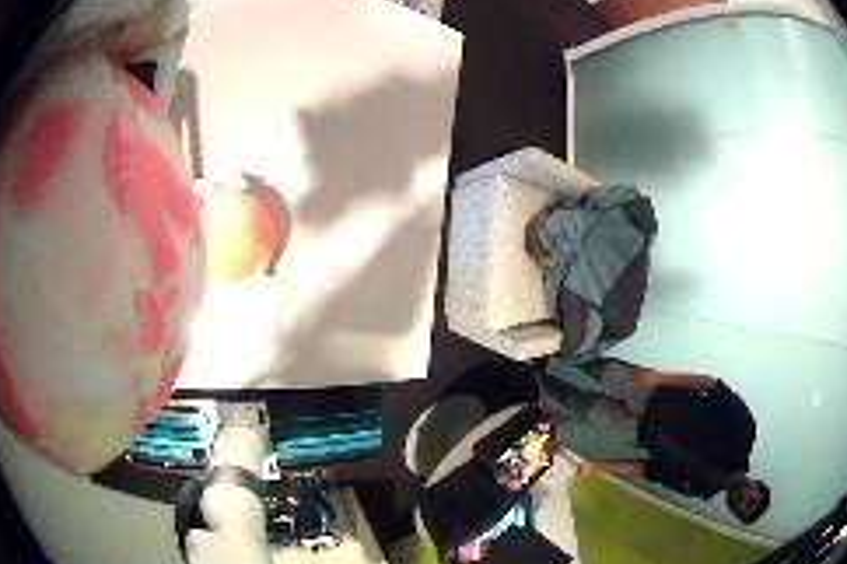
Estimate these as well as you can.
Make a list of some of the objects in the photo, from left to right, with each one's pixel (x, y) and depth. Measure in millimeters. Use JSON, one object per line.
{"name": "orange peach", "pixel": [246, 229], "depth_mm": 262}
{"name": "grey cloth", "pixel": [593, 246], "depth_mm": 1128}

